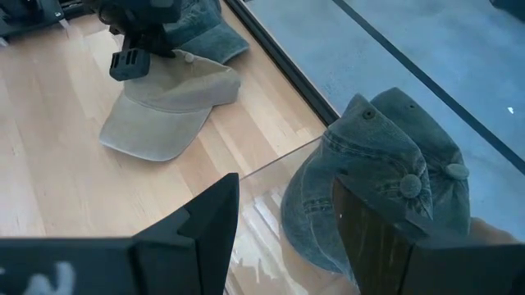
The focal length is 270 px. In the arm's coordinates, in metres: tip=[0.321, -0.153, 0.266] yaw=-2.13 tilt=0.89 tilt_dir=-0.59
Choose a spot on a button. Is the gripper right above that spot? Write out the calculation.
Button: pixel (411, 183)
Spot straight below the gripper: (261, 268)
Error right in the picture: about 0.096 m
Error up in the picture: about 0.033 m
Picture right, in the arm's axes = (cos(yaw), sin(yaw)) = (cos(-2.13), sin(-2.13)) = (-0.531, -0.848)
Picture up, in the arm's axes = (-sin(yaw), cos(yaw)) = (0.848, -0.531)
Move = error right * picture right + error up * picture up = 0.096 * (-0.531, -0.848) + 0.033 * (0.848, -0.531) = (-0.023, -0.099) m
Target = tip + move = (0.321, -0.153) + (-0.023, -0.099) = (0.298, -0.252) m
Distance to move = sqrt((-0.023)^2 + (-0.099)^2) = 0.102 m
Lined up (within 0.02 m)? 0.102 >= 0.02, so no
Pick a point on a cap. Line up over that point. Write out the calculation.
Cap: pixel (394, 103)
Spot straight below the gripper: (261, 268)
Error right in the picture: about 0.123 m
Error up in the picture: about 0.130 m
Picture right, in the arm's axes = (cos(yaw), sin(yaw)) = (cos(-2.13), sin(-2.13)) = (-0.531, -0.848)
Picture up, in the arm's axes = (-sin(yaw), cos(yaw)) = (0.848, -0.531)
Move = error right * picture right + error up * picture up = 0.123 * (-0.531, -0.848) + 0.130 * (0.848, -0.531) = (0.045, -0.173) m
Target = tip + move = (0.321, -0.153) + (0.045, -0.173) = (0.366, -0.326) m
Distance to move = sqrt(0.045^2 + (-0.173)^2) = 0.179 m
Lined up before the move (within 0.02 m)? 0.179 >= 0.02, so no
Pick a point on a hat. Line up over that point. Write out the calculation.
Hat: pixel (166, 101)
Spot straight below the gripper: (261, 268)
Error right in the picture: about -0.145 m
Error up in the picture: about 0.219 m
Picture right, in the arm's axes = (cos(yaw), sin(yaw)) = (cos(-2.13), sin(-2.13)) = (-0.531, -0.848)
Picture up, in the arm's axes = (-sin(yaw), cos(yaw)) = (0.848, -0.531)
Move = error right * picture right + error up * picture up = -0.145 * (-0.531, -0.848) + 0.219 * (0.848, -0.531) = (0.263, 0.007) m
Target = tip + move = (0.321, -0.153) + (0.263, 0.007) = (0.584, -0.146) m
Distance to move = sqrt(0.263^2 + 0.007^2) = 0.263 m
Lined up before the move (within 0.02 m)? 0.263 >= 0.02, so no
